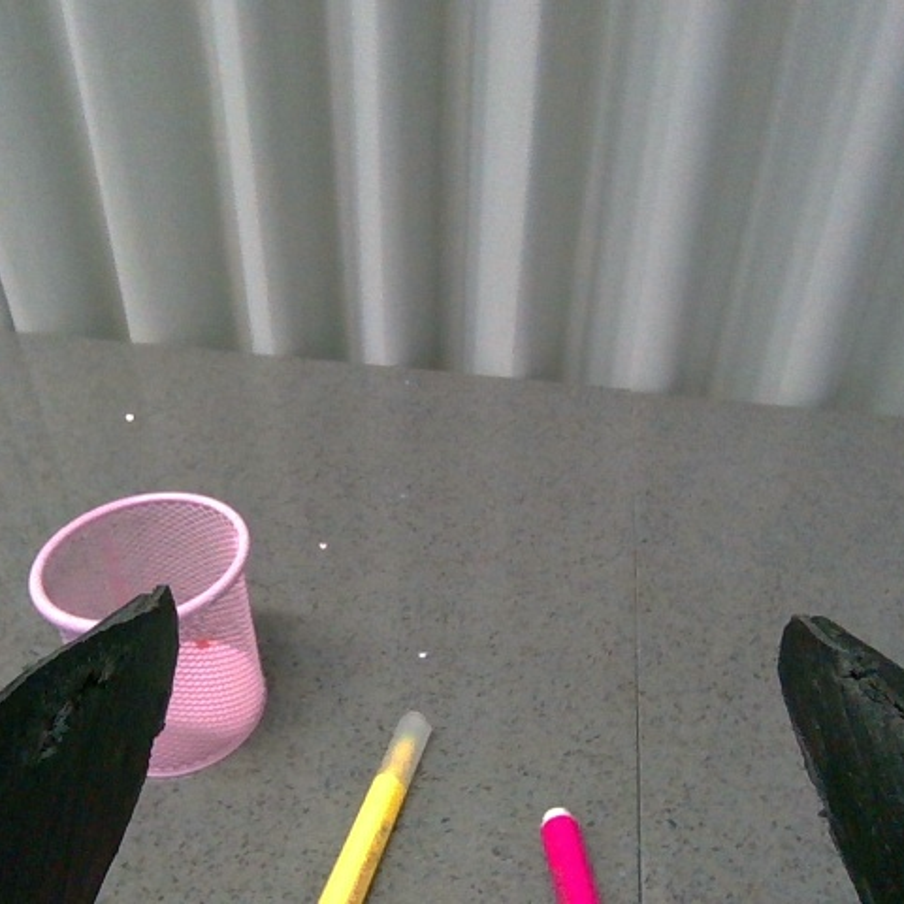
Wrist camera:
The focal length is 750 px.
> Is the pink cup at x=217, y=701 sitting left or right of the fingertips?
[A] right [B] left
B
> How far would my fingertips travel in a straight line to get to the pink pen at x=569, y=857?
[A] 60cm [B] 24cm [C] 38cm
B
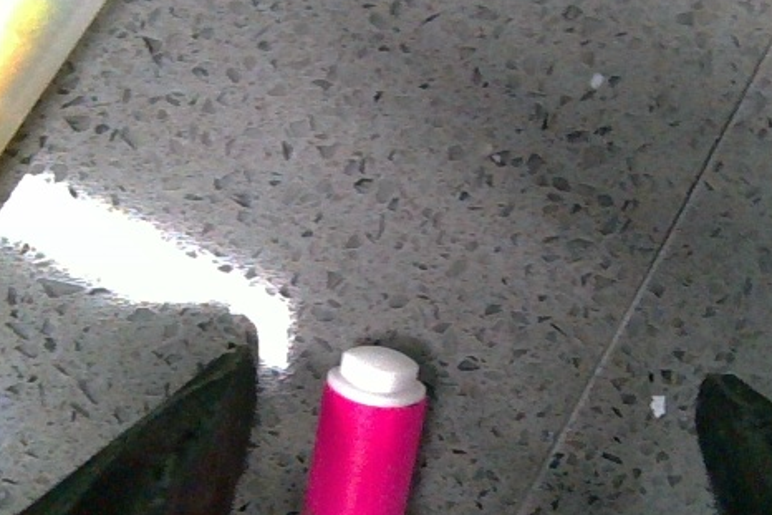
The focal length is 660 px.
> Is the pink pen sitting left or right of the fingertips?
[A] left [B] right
A
